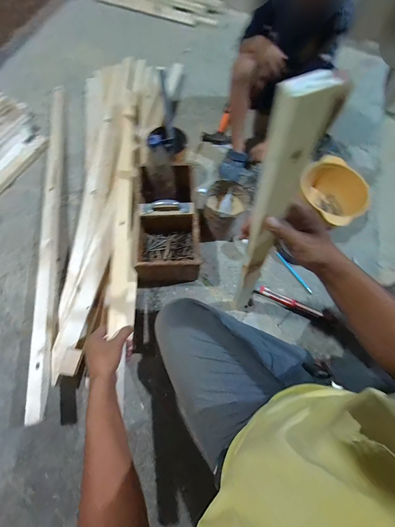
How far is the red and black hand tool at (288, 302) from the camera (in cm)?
66.7
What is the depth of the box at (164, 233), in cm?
65.1
